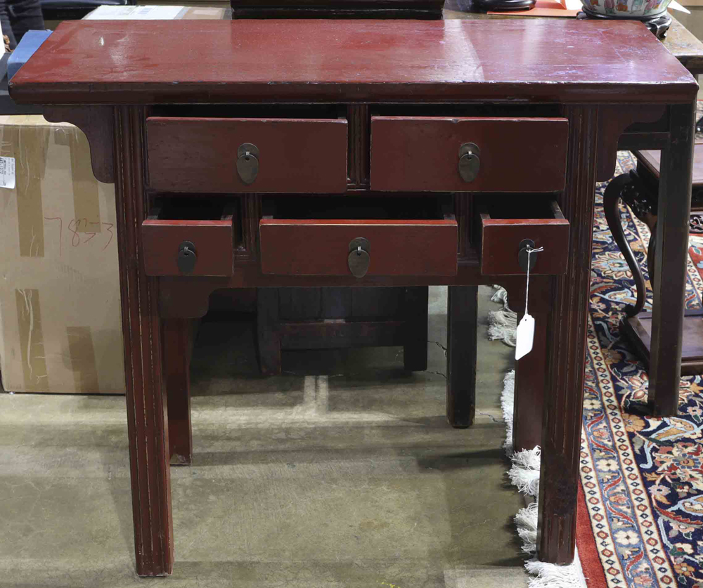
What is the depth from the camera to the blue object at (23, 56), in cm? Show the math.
Edges: (51, 30), (8, 79)
Real size parallel to the image plane: about 11.3 cm
Size in the image = sqrt((51 - 8)^2 + (79 - 30)^2) = 65 px
Focal length: about 2010 px
Depth = focal length * real size / size in the image = 2010 * 11.3 / 65 = 349.4 cm
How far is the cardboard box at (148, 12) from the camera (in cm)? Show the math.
Edges: (88, 13), (231, 12)
Real size parallel to the image plane: about 26.1 cm
Size in the image = sqrt((231 - 88)^2 + (13 - 12)^2) = 143 px
Depth = focal length * real size / size in the image = 2010 * 26.1 / 143 = 366.9 cm
